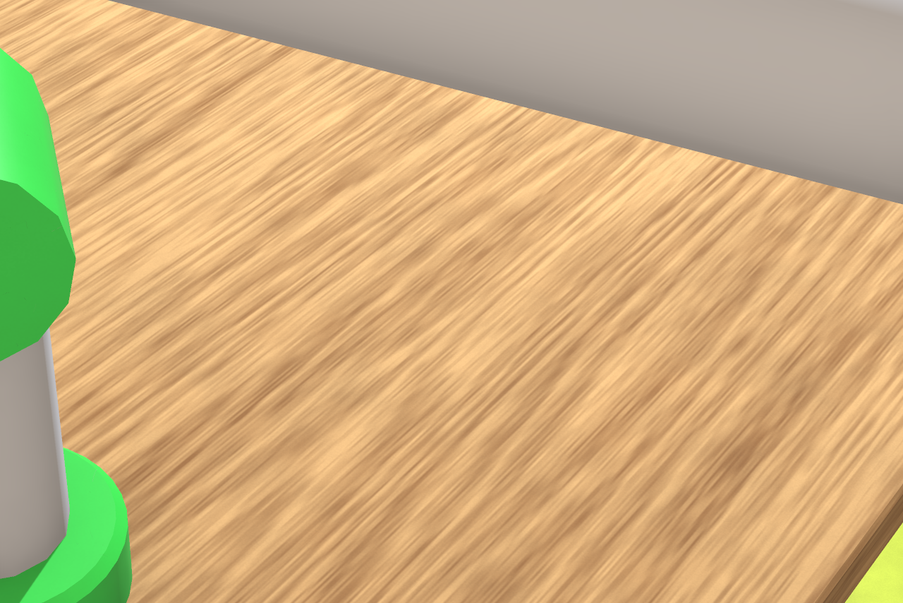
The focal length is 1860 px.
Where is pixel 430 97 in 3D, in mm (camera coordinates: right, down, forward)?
(-11, -106, 971)

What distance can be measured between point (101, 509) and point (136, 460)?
0.073 metres

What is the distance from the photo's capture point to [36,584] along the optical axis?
64.4 cm

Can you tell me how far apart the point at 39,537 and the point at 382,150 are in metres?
0.343

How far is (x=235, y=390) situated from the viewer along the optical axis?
78.2cm

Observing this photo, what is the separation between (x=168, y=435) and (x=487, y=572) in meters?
0.147

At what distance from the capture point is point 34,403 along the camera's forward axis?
61.3cm

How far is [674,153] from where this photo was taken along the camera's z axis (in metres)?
0.940

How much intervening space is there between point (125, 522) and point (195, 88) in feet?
1.151

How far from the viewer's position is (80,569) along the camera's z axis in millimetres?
650

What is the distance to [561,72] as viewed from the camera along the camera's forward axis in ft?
1.470

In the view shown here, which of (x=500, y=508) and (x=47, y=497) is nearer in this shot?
(x=47, y=497)

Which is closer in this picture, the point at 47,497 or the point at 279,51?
the point at 47,497

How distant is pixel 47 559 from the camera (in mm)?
653

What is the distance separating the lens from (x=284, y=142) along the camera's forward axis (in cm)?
93.1

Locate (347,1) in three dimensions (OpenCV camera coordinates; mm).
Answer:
(-25, -72, 448)

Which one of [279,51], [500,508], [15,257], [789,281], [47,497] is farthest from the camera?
[279,51]

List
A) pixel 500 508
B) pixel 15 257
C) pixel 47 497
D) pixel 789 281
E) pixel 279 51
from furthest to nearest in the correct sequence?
pixel 279 51, pixel 789 281, pixel 500 508, pixel 47 497, pixel 15 257

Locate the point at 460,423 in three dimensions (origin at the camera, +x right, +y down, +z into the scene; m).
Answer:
(0.004, 0.051, 0.772)

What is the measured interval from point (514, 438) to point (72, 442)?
180 mm

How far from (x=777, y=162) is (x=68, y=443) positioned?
38.8cm

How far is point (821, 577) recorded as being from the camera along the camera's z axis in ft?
2.336
